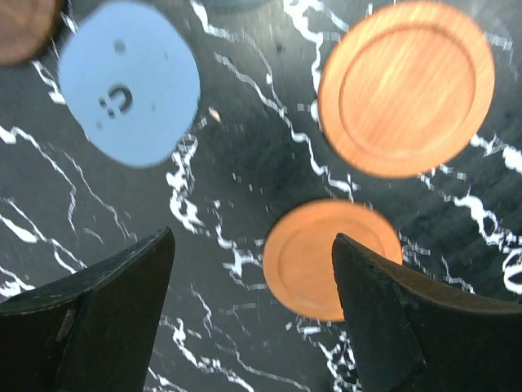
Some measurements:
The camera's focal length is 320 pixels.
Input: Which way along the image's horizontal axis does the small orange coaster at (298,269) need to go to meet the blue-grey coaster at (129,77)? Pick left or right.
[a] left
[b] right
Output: [a]
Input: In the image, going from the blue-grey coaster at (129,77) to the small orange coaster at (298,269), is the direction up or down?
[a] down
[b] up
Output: [a]
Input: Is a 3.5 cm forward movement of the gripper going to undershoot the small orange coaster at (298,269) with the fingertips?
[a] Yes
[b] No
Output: [b]
